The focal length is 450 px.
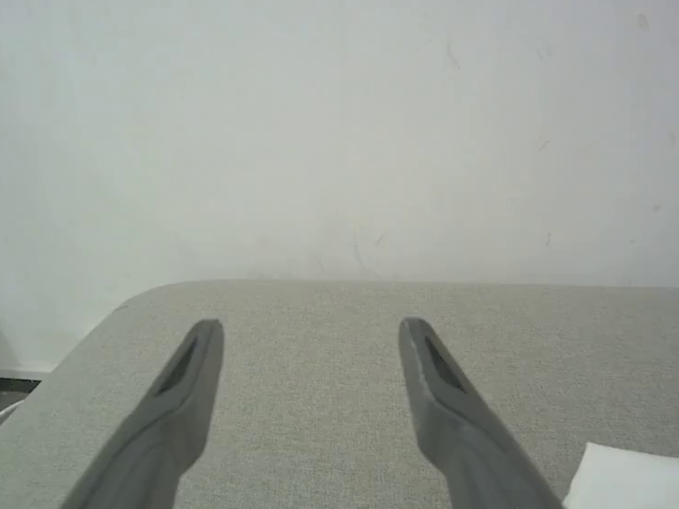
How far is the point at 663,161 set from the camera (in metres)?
0.54

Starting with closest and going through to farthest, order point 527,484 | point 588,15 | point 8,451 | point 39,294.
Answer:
1. point 527,484
2. point 8,451
3. point 588,15
4. point 39,294

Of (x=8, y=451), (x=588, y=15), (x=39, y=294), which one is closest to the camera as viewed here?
(x=8, y=451)

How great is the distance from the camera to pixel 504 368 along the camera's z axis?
0.36 m

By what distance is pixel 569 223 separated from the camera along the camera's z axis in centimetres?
59.7

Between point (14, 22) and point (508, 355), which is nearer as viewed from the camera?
point (508, 355)

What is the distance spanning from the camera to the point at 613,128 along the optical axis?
535 mm

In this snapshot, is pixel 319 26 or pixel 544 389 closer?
pixel 544 389

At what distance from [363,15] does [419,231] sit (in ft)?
0.93

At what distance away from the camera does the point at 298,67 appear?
1.801ft

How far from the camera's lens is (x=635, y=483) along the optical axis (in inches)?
9.56

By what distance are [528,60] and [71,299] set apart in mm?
807

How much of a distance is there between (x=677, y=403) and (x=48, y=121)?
78.3cm

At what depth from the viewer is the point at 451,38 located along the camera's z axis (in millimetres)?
513

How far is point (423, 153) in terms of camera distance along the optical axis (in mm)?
580

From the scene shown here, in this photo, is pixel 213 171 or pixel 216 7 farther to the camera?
pixel 213 171

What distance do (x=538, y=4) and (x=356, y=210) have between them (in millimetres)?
319

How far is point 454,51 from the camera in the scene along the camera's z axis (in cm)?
52.0

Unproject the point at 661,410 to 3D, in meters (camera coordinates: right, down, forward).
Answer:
(0.232, 0.112, 0.318)

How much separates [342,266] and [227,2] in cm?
37.8

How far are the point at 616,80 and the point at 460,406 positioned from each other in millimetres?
565

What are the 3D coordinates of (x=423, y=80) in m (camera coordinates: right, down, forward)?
(0.099, -0.208, 0.538)

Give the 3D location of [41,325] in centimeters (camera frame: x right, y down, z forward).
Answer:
(-56.9, 13.5, 82.6)
